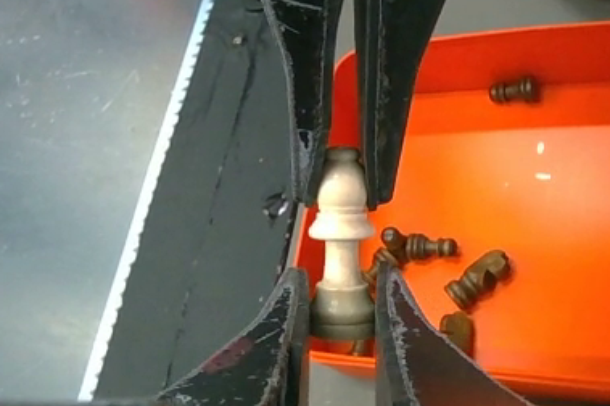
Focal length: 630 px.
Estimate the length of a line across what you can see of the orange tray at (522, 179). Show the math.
Real size ≈ 19.0 cm
Edge pixels: (517, 29), (532, 394)
Apparent size = √((532 − 517)² + (394 − 29)²) = 365 px
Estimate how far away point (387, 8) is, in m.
0.11
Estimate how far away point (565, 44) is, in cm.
34.3
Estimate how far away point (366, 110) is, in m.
0.13
